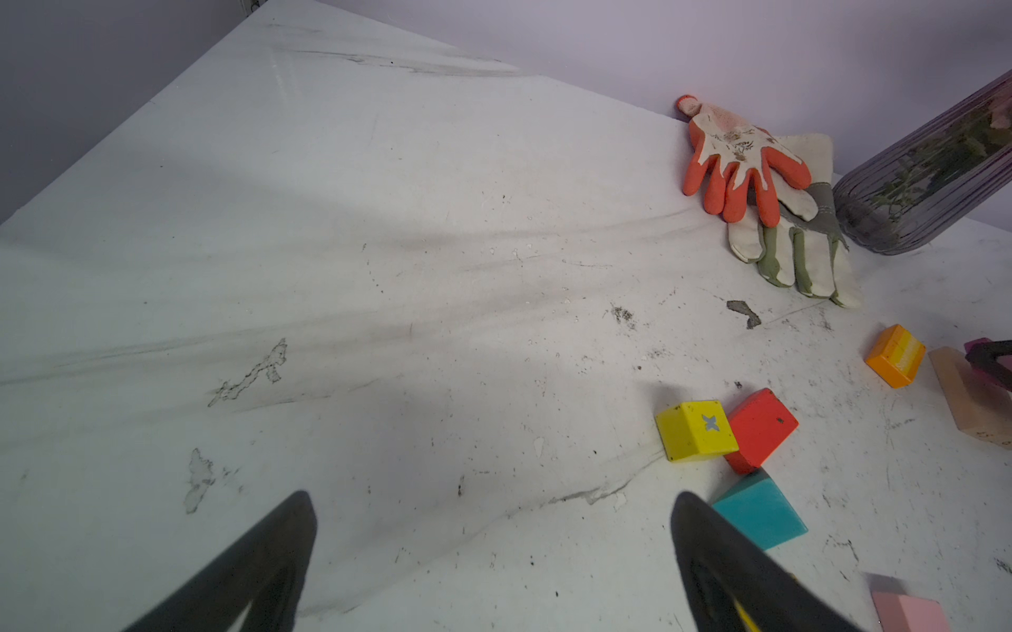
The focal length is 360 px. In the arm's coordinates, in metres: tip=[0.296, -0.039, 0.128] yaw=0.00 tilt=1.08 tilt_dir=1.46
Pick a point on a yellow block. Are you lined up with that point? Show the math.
Yellow block: at (897, 354)
Where the gripper would land if it went straight down: (450, 546)
Offset right in the image ≈ 0.378 m
Offset up in the image ≈ 0.131 m
Image right, in the arm's axes = (cos(yaw), sin(yaw)) = (cos(0.00), sin(0.00)) = (1.000, 0.000)
Image up, in the arm's axes = (-sin(yaw), cos(yaw)) = (0.000, 1.000)
Move = offset right × image right + offset up × image up = 0.378 × (1.000, 0.000) + 0.131 × (0.000, 1.000) = (0.378, 0.131) m
Target = tip + move = (0.296, -0.039) + (0.378, 0.131) = (0.674, 0.092) m
Distance to move = √(0.378² + 0.131²) = 0.400 m
Lined up (within 0.02 m)? 0.400 ≥ 0.02, so no
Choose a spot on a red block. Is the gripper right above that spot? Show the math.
Red block: at (764, 422)
Where the gripper would land if it went straight down: (450, 546)
Offset right in the image ≈ 0.209 m
Offset up in the image ≈ 0.066 m
Image right, in the arm's axes = (cos(yaw), sin(yaw)) = (cos(0.00), sin(0.00)) = (1.000, 0.000)
Image up, in the arm's axes = (-sin(yaw), cos(yaw)) = (0.000, 1.000)
Move = offset right × image right + offset up × image up = 0.209 × (1.000, 0.000) + 0.066 × (0.000, 1.000) = (0.209, 0.066) m
Target = tip + move = (0.296, -0.039) + (0.209, 0.066) = (0.505, 0.027) m
Distance to move = √(0.209² + 0.066²) = 0.219 m
Lined up (within 0.02 m)? 0.219 ≥ 0.02, so no
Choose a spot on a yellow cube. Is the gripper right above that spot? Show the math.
Yellow cube: at (697, 437)
Where the gripper would land if it went straight down: (450, 546)
Offset right in the image ≈ 0.140 m
Offset up in the image ≈ 0.049 m
Image right, in the arm's axes = (cos(yaw), sin(yaw)) = (cos(0.00), sin(0.00)) = (1.000, 0.000)
Image up, in the arm's axes = (-sin(yaw), cos(yaw)) = (0.000, 1.000)
Move = offset right × image right + offset up × image up = 0.140 × (1.000, 0.000) + 0.049 × (0.000, 1.000) = (0.140, 0.049) m
Target = tip + move = (0.296, -0.039) + (0.140, 0.049) = (0.436, 0.010) m
Distance to move = √(0.140² + 0.049²) = 0.148 m
Lined up (within 0.02 m)? 0.148 ≥ 0.02, so no
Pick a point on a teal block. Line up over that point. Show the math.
Teal block: at (753, 505)
Where the gripper would land if it went straight down: (450, 546)
Offset right in the image ≈ 0.175 m
Offset up in the image ≈ 0.018 m
Image right, in the arm's axes = (cos(yaw), sin(yaw)) = (cos(0.00), sin(0.00)) = (1.000, 0.000)
Image up, in the arm's axes = (-sin(yaw), cos(yaw)) = (0.000, 1.000)
Move = offset right × image right + offset up × image up = 0.175 × (1.000, 0.000) + 0.018 × (0.000, 1.000) = (0.175, 0.018) m
Target = tip + move = (0.296, -0.039) + (0.175, 0.018) = (0.471, -0.021) m
Distance to move = √(0.175² + 0.018²) = 0.176 m
Already lined up (within 0.02 m)? 0.176 ≥ 0.02, so no
